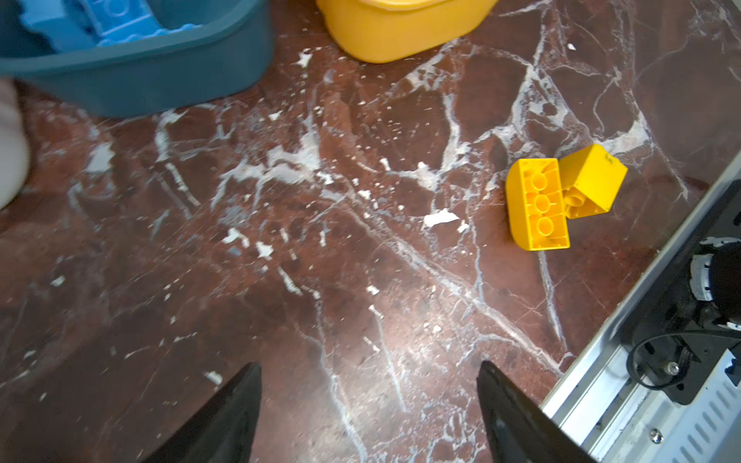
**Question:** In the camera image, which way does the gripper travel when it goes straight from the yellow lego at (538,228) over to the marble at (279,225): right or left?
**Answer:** left

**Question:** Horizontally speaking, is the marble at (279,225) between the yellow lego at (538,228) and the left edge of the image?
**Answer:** yes

